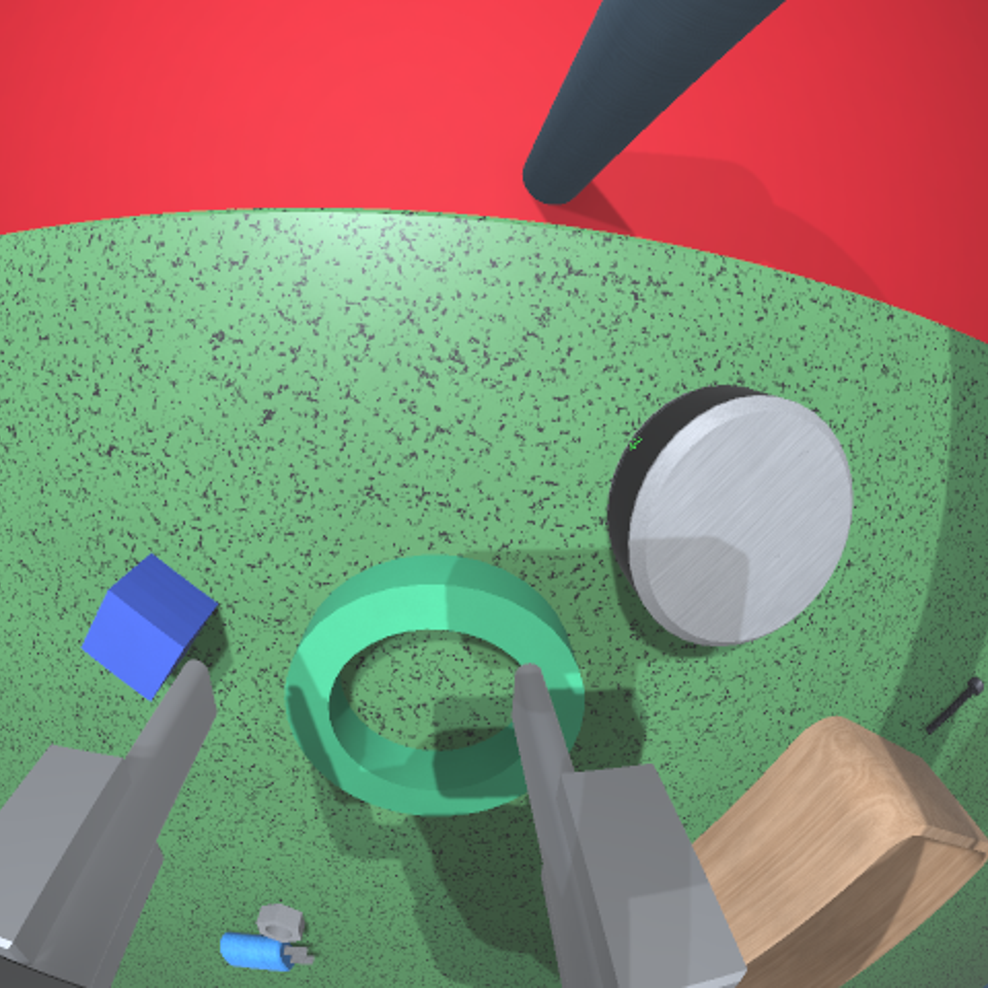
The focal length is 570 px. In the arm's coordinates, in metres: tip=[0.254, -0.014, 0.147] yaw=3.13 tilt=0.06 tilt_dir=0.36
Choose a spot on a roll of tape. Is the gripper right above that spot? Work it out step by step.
Roll of tape: pixel (425, 606)
Going straight down, the gripper lands at: (383, 595)
Offset right in the image ≈ 0.013 m
Offset up in the image ≈ -0.004 m
Image right, in the arm's axes = (cos(yaw), sin(yaw)) = (cos(3.13), sin(3.13)) = (-1.000, 0.012)
Image up, in the arm's axes = (-sin(yaw), cos(yaw)) = (-0.012, -1.000)
Move = offset right × image right + offset up × image up = 0.013 × (-1.000, 0.012) + (-0.004) × (-0.012, -1.000) = (-0.013, 0.004) m
Target = tip + move = (0.254, -0.014) + (-0.013, 0.004) = (0.241, -0.010) m
Length of the move = √((-0.013)² + 0.004²) = 0.014 m
Lined up (within 0.02 m)? 0.014 < 0.02, so yes
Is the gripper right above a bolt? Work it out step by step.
Bolt: pixel (972, 688)
Going straight down, the gripper lands at: (383, 595)
Offset right in the image ≈ 0.324 m
Offset up in the image ≈ -0.085 m
Image right, in the arm's axes = (cos(yaw), sin(yaw)) = (cos(3.13), sin(3.13)) = (-1.000, 0.012)
Image up, in the arm's axes = (-sin(yaw), cos(yaw)) = (-0.012, -1.000)
Move = offset right × image right + offset up × image up = 0.324 × (-1.000, 0.012) + (-0.085) × (-0.012, -1.000) = (-0.323, 0.089) m
Target = tip + move = (0.254, -0.014) + (-0.323, 0.089) = (-0.069, 0.075) m
Length of the move = √((-0.323)² + 0.089²) = 0.335 m
Lined up (within 0.02 m)? 0.335 ≥ 0.02, so no
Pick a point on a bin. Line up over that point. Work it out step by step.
Bin: pixel (830, 842)
Going straight down, the gripper lands at: (383, 595)
Offset right in the image ≈ 0.187 m
Offset up in the image ≈ -0.110 m
Image right, in the arm's axes = (cos(yaw), sin(yaw)) = (cos(3.13), sin(3.13)) = (-1.000, 0.012)
Image up, in the arm's axes = (-sin(yaw), cos(yaw)) = (-0.012, -1.000)
Move = offset right × image right + offset up × image up = 0.187 × (-1.000, 0.012) + (-0.110) × (-0.012, -1.000) = (-0.186, 0.112) m
Target = tip + move = (0.254, -0.014) + (-0.186, 0.112) = (0.068, 0.098) m
Length of the move = √((-0.186)² + 0.112²) = 0.217 m
Already lined up (within 0.02 m)? 0.217 ≥ 0.02, so no
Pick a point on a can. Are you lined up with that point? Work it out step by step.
Can: pixel (729, 513)
Going straight down, the gripper lands at: (383, 595)
Offset right in the image ≈ 0.105 m
Offset up in the image ≈ 0.031 m
Image right, in the arm's axes = (cos(yaw), sin(yaw)) = (cos(3.13), sin(3.13)) = (-1.000, 0.012)
Image up, in the arm's axes = (-sin(yaw), cos(yaw)) = (-0.012, -1.000)
Move = offset right × image right + offset up × image up = 0.105 × (-1.000, 0.012) + 0.031 × (-0.012, -1.000) = (-0.105, -0.030) m
Target = tip + move = (0.254, -0.014) + (-0.105, -0.030) = (0.149, -0.044) m
Length of the move = √((-0.105)² + (-0.030)²) = 0.109 m
Lined up (within 0.02 m)? 0.109 ≥ 0.02, so no
